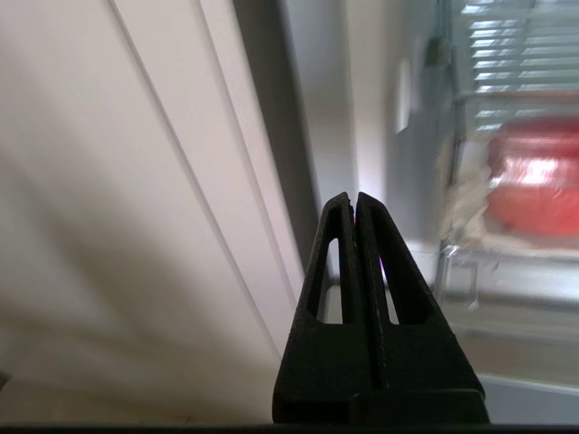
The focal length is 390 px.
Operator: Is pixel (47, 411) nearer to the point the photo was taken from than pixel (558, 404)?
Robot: no
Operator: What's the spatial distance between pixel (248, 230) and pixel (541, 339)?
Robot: roughly 223 mm
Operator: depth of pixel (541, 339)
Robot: Close to 251 mm.
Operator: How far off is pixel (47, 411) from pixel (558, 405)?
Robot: approx 1266 mm
